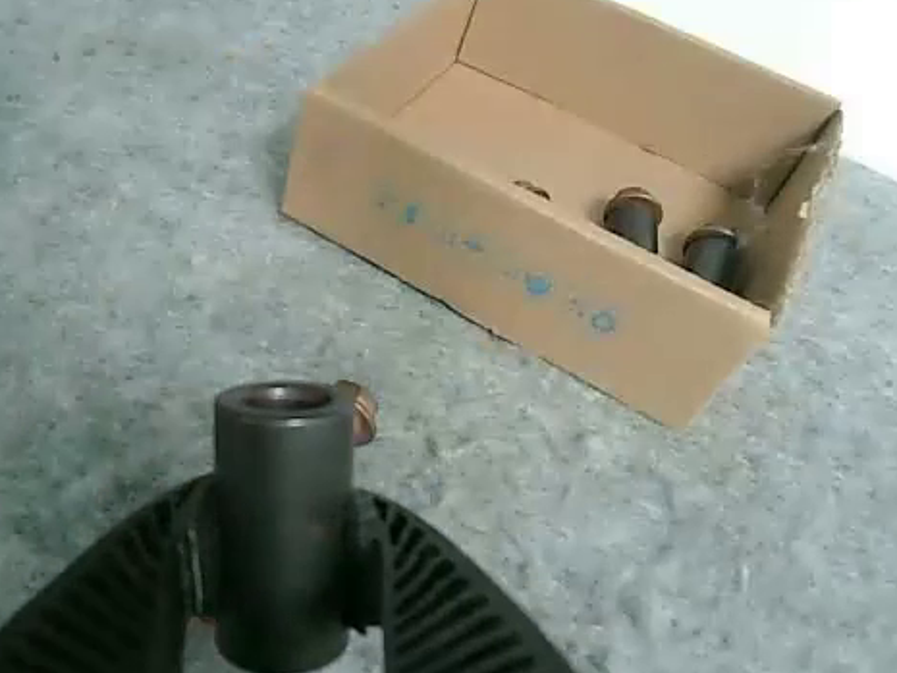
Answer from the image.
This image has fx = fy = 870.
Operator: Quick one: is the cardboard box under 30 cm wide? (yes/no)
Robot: Yes
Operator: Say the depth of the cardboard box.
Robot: Approximately 38.1 cm
